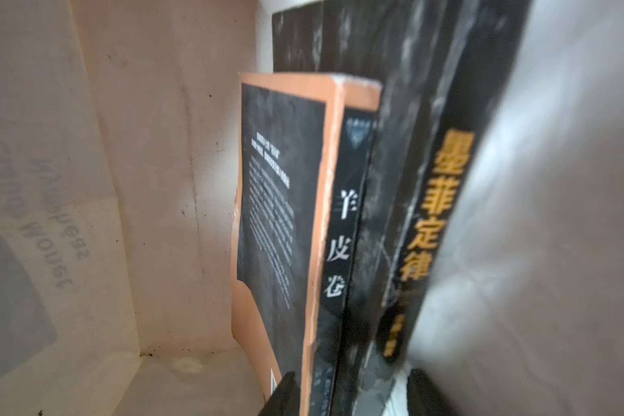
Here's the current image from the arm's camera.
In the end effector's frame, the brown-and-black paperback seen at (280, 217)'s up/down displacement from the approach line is 5.0 centimetres up.
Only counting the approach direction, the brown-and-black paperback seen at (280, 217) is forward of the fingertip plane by 2.8 centimetres.
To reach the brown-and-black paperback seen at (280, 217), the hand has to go left.
